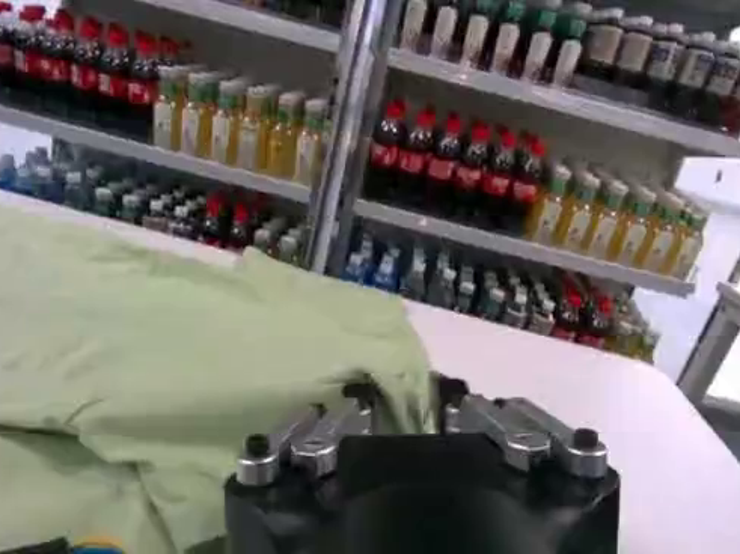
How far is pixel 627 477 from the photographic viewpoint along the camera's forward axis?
0.354 meters

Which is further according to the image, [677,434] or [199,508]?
[677,434]

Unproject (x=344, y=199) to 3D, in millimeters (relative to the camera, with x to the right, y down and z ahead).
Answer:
(-61, -188, 1226)

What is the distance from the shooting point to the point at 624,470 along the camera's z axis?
0.361 meters

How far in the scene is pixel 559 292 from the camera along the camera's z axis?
1358 millimetres

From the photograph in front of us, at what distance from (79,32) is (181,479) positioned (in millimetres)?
1384

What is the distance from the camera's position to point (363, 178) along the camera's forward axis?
125.0cm

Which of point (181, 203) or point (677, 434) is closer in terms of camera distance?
point (677, 434)

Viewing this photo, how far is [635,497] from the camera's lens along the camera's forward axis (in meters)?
0.336

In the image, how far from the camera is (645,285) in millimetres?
1233

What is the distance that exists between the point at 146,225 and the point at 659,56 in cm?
131.4

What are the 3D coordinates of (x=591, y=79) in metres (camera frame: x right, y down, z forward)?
(0.529, -0.471, 1.169)

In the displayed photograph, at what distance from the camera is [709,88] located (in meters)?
1.127

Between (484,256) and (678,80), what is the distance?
0.656 metres

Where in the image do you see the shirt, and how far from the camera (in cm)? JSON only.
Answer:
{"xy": [131, 331], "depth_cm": 39.1}

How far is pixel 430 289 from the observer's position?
1.301 m

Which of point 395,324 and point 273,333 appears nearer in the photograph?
point 273,333

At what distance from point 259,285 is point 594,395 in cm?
34.2
